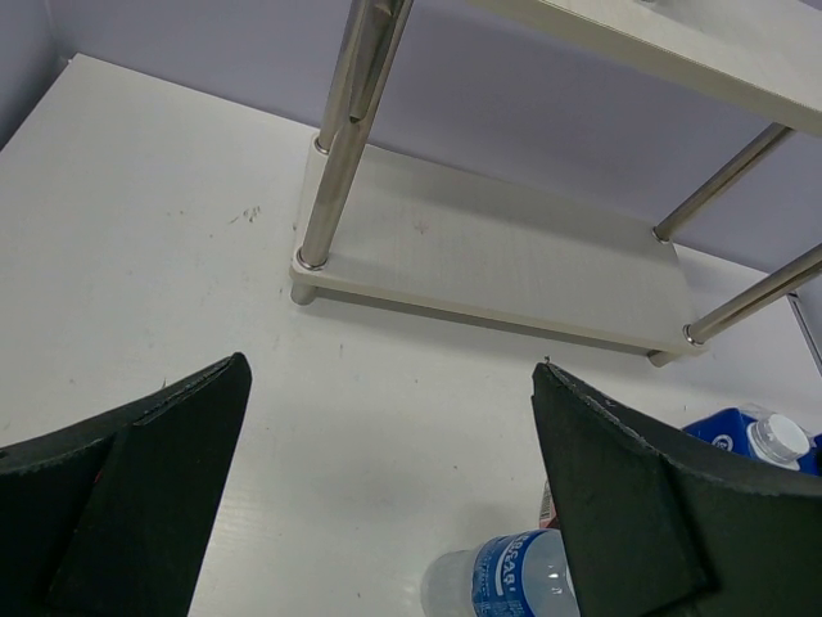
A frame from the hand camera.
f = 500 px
> How far sideways must you move the gripper to be aligned with the plastic bottle at (518, 575)? Answer in centimetres. Answer in JSON. Count right as positive.
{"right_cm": 7.2}
